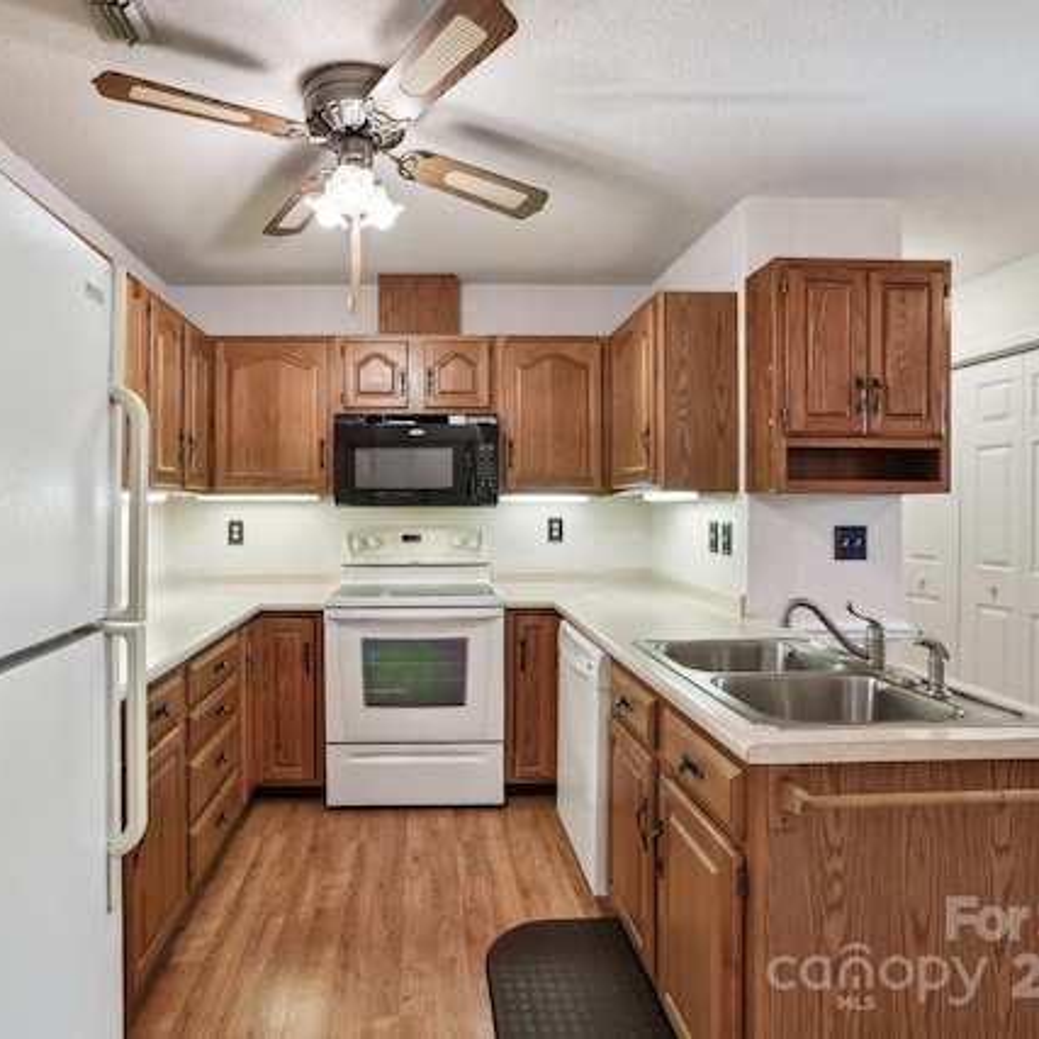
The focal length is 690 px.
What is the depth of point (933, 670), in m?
1.480
